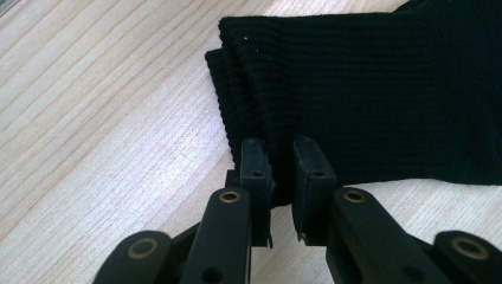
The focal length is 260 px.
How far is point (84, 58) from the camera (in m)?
0.126
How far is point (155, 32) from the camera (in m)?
0.128
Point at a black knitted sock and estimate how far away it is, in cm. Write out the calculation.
Pixel: (377, 83)
Edges: (352, 15), (367, 181)
Size in the image = √((367 - 352)² + (181 - 15)²) = 167 px
Physical size ≈ 6.8 cm
Depth = focal length · physical size / size in the image = 260 · 6.8 / 167 = 10.6 cm
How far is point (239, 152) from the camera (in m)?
0.105
